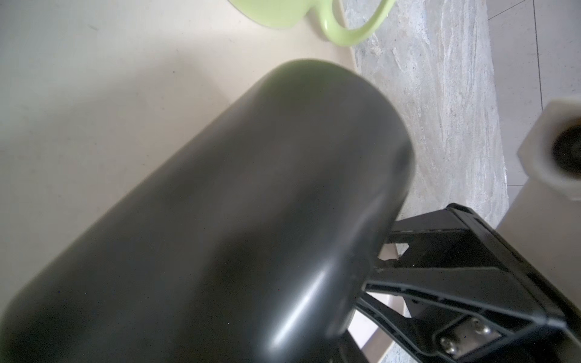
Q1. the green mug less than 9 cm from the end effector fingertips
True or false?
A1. false

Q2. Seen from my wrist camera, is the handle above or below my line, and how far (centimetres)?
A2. Offset is 11.5 cm up.

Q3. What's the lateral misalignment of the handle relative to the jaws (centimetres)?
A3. Approximately 4.7 cm to the right.

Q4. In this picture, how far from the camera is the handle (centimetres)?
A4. 13.8 cm from the camera.

